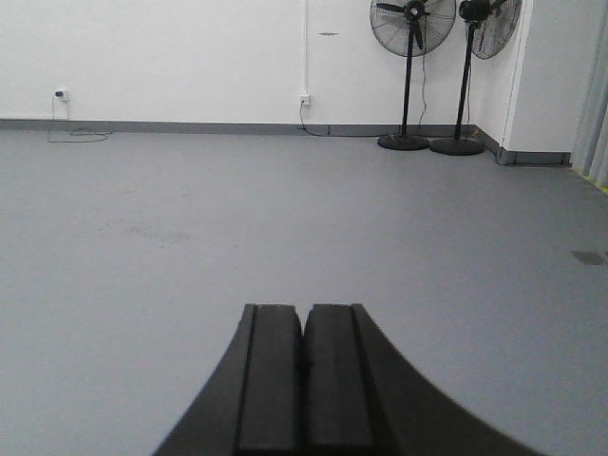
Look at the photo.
- depth at the white corner column seen at (546, 66): 9.1 feet
- pixel (192, 199) depth estimate: 8.5 feet
- larger camera distance pixel (396, 75) or pixel (322, 301): pixel (396, 75)
- the white corner column seen at (546, 66) distance from pixel (83, 325): 9.1 feet
- depth of pixel (517, 74): 9.4 feet
- pixel (396, 75) distance from pixel (322, 301): 7.9 feet
- pixel (388, 304)–pixel (192, 199) distance: 4.4 feet
- pixel (49, 393) range from camera: 4.3 feet
